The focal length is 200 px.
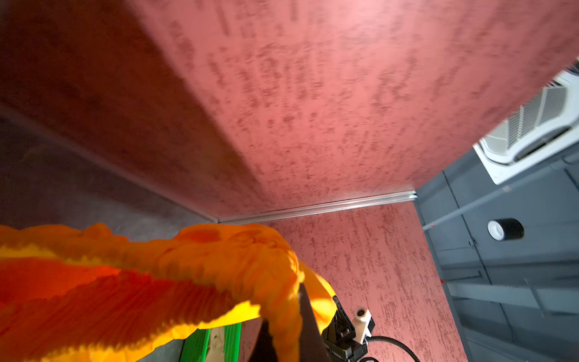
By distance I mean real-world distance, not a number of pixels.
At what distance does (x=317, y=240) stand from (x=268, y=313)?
36.17 inches

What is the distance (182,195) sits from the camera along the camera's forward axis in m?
0.713

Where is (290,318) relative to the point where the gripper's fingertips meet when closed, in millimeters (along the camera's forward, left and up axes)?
(-24, -2, 7)

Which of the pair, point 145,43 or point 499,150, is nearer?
point 145,43

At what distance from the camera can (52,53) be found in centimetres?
27.0

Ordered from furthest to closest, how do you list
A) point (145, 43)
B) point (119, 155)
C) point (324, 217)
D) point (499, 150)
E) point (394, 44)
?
1. point (499, 150)
2. point (324, 217)
3. point (119, 155)
4. point (394, 44)
5. point (145, 43)

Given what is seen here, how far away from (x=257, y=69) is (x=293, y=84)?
0.065 meters

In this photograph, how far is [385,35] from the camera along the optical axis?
0.282 metres

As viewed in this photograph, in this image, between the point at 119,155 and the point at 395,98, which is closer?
the point at 395,98

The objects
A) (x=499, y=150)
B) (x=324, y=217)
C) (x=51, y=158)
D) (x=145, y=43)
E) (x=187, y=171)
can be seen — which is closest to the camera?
(x=145, y=43)

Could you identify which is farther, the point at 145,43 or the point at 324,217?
the point at 324,217

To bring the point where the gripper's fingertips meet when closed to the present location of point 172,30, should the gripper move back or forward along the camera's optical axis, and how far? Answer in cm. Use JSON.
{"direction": "forward", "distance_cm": 16.3}

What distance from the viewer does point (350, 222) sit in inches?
37.68

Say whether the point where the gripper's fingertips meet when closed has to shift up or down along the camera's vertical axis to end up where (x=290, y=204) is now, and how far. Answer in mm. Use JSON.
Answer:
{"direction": "down", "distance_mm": 58}

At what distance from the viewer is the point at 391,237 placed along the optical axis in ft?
2.970

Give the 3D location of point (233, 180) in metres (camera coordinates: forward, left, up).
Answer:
(0.642, 0.170, -0.002)

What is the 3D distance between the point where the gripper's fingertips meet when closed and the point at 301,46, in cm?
29.9

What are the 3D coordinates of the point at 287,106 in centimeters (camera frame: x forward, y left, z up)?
(38.3, -0.1, 12.9)

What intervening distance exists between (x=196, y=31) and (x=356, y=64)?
0.765 ft

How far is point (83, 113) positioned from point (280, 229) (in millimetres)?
792

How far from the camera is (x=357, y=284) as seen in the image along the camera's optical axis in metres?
0.860

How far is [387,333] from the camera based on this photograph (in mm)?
782

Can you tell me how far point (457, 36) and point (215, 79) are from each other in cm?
36.2

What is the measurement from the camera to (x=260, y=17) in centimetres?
25.2

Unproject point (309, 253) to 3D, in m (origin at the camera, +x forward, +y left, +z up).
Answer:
(0.935, -0.103, -0.318)

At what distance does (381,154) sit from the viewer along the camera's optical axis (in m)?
0.570

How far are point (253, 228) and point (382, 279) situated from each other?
35.96 inches
